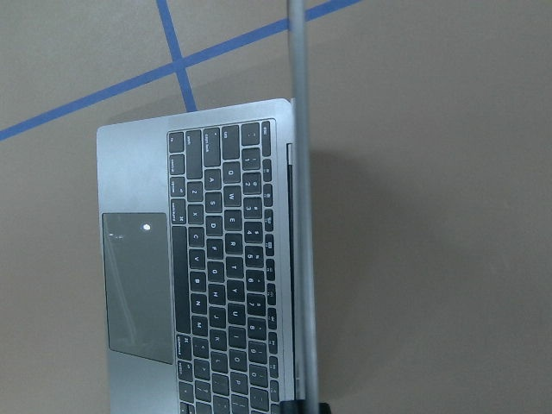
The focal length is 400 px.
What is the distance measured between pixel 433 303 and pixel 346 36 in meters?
0.244

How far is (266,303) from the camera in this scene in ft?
0.813

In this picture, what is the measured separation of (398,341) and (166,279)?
20.8cm

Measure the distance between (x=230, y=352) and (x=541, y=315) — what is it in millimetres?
255

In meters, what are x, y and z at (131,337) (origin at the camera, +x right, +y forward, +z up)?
(-0.109, 0.301, -0.097)

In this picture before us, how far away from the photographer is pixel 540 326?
327mm

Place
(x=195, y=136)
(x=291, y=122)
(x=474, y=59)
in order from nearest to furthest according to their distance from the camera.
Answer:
(x=291, y=122)
(x=195, y=136)
(x=474, y=59)

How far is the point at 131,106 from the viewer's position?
388 millimetres

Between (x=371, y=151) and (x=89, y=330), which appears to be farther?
(x=89, y=330)

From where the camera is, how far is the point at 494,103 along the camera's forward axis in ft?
1.075

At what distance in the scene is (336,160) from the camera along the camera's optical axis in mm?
357

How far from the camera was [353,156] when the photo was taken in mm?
354

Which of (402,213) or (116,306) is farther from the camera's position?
(402,213)

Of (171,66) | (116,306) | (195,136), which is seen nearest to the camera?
(195,136)

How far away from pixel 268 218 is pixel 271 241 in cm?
1.4

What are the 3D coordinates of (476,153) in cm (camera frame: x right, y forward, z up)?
(16.6, 33.2, 4.5)

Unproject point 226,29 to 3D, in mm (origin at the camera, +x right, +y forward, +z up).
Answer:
(-46, 372, 166)

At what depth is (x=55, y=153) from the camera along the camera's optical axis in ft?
1.343

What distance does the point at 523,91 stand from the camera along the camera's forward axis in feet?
1.059

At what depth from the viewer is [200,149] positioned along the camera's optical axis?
0.884 feet

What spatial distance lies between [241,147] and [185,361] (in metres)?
0.154

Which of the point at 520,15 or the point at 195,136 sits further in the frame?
the point at 520,15

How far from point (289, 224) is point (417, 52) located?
0.207 m
